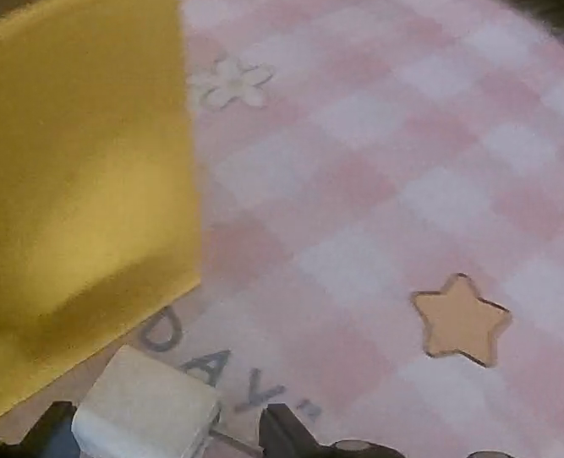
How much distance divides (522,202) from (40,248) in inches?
7.30

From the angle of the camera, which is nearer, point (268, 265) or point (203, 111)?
point (268, 265)

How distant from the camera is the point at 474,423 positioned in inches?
7.28

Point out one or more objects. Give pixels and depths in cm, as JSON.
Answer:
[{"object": "pink checked cloth", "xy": [484, 179], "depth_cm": 24.9}, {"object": "charger", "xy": [148, 433], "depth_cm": 12.8}]

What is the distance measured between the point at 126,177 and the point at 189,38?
168mm

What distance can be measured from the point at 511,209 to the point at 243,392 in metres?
0.130

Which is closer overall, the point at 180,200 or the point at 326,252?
the point at 180,200

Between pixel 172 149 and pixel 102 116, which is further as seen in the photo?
pixel 172 149

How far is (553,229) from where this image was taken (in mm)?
235

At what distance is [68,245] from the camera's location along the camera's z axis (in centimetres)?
14.9

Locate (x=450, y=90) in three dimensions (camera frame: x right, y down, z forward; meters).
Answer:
(0.080, -0.064, 0.282)

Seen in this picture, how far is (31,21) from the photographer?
10.3 centimetres

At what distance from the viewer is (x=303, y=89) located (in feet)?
0.904

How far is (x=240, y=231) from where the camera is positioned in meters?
0.225

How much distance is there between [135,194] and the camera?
0.155 m

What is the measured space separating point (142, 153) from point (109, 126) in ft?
0.049

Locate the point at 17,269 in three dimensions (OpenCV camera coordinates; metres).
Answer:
(-0.063, 0.009, 0.140)

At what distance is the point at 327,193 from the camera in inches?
9.39
